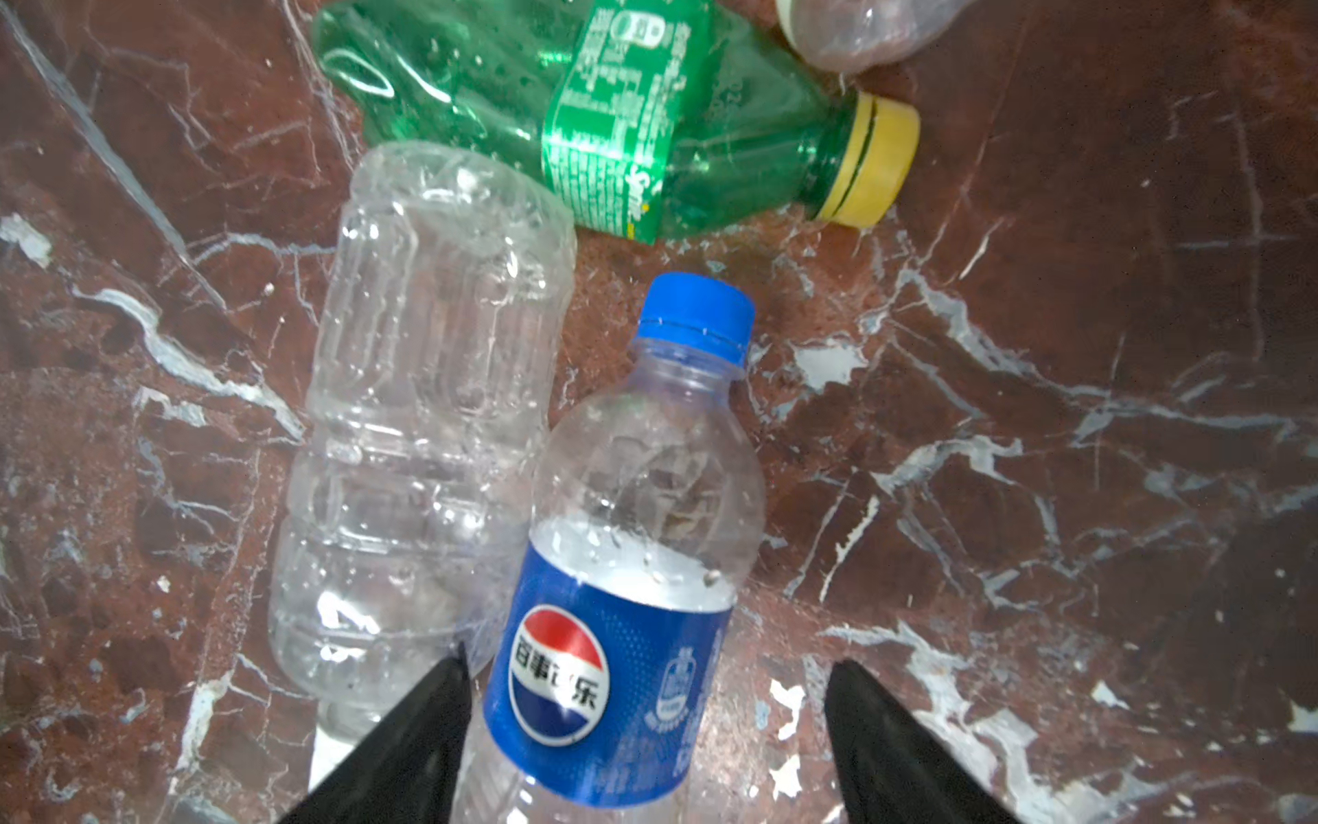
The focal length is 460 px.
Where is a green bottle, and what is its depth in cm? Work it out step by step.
Pixel: (642, 101)
Edges: (363, 121), (918, 121)
Apparent size = 918 - 363 = 555 px
Actual size ≈ 14.9 cm
Depth = focal length * actual size / apparent size = 460 * 14.9 / 555 = 12.3 cm
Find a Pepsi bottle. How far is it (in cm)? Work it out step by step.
Pixel: (647, 522)
Edges: (530, 536), (737, 590)
Apparent size = sqrt((737 - 530)^2 + (590 - 536)^2) = 214 px
Actual size ≈ 5.0 cm
Depth = focal length * actual size / apparent size = 460 * 5.0 / 214 = 10.7 cm
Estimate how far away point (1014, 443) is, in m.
0.139
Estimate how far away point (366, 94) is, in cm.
12.4
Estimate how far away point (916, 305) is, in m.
0.144
